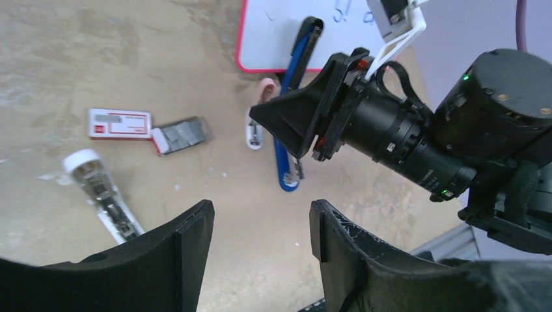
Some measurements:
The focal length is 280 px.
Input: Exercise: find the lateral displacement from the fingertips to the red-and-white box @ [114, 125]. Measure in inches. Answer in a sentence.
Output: The left/right displacement of the red-and-white box @ [114, 125] relative to the tool tip is 7.8 in left.
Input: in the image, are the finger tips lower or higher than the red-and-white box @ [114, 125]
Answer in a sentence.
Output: The finger tips are lower in the image.
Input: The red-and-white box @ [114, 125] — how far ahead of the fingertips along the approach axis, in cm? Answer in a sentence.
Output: The approach-axis offset between the TCP and the red-and-white box @ [114, 125] is 18.3 cm.
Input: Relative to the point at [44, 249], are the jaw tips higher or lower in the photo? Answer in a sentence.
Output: The jaw tips are higher in the photo.
